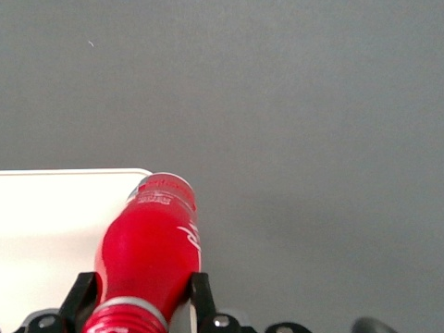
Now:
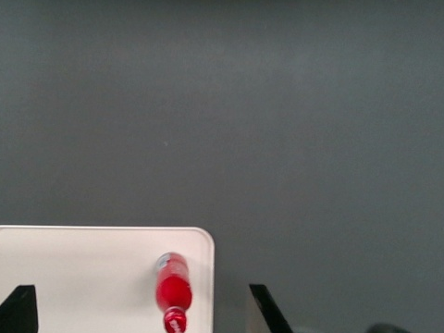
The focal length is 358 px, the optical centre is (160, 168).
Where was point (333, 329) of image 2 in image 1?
[349, 312]
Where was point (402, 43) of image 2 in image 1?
out of view
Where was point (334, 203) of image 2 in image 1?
[351, 127]
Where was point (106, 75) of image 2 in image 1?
out of view
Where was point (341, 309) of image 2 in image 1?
[361, 283]
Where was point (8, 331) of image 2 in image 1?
on the gripper
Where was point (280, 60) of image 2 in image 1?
out of view
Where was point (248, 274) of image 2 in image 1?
[224, 235]
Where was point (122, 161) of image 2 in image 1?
[30, 70]
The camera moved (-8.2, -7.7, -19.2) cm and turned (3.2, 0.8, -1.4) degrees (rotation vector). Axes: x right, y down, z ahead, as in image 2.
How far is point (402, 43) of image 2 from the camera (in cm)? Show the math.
Same point in image 1: out of view, so can't triangulate
Depth ≈ 57.1 cm
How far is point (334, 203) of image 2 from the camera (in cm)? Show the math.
Same point in image 1: (351, 127)
Lens distortion: small
Corrected for the turn = (351, 127) rotated by (-3.2, -0.8, 1.4) degrees = (344, 152)
Shift in y = 152 − 203 = -51 px
Pixels from centre = 152 − 168 = -16 px
Depth = (focal length × move down − pixels from centre × move ahead) / shift = (358 × (-7.7) − (-16) × (-19.2)) / (-51) = (-2756.6 − 307.2) / (-51) = -3063.8 / (-51) = 60.1 cm
